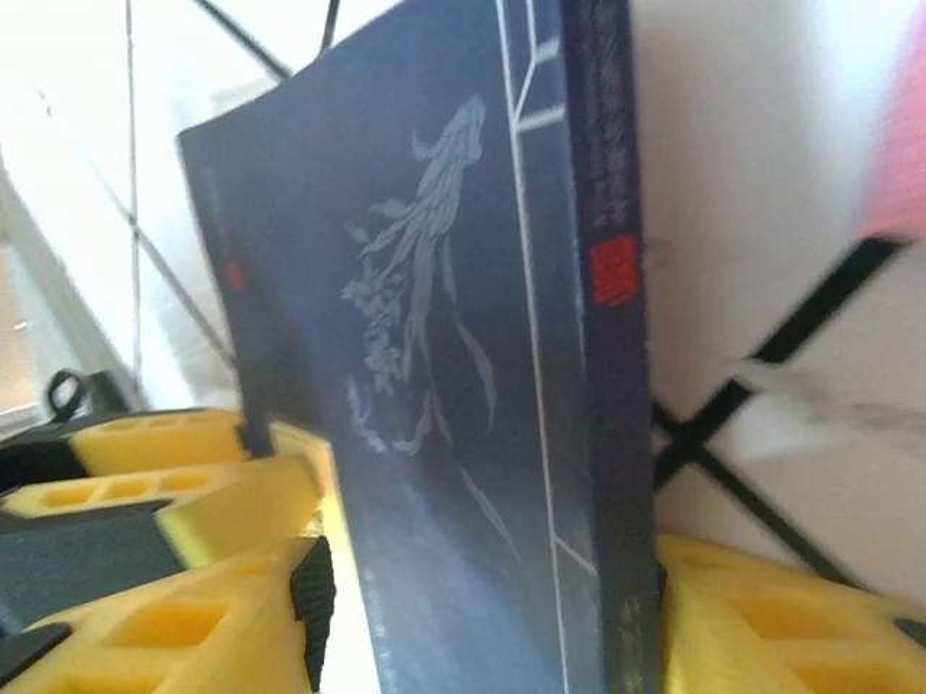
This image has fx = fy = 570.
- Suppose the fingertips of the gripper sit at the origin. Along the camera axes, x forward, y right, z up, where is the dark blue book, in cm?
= -0.3, -0.6, 3.3
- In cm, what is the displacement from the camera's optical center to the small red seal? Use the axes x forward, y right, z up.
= 5.9, 1.6, 0.8
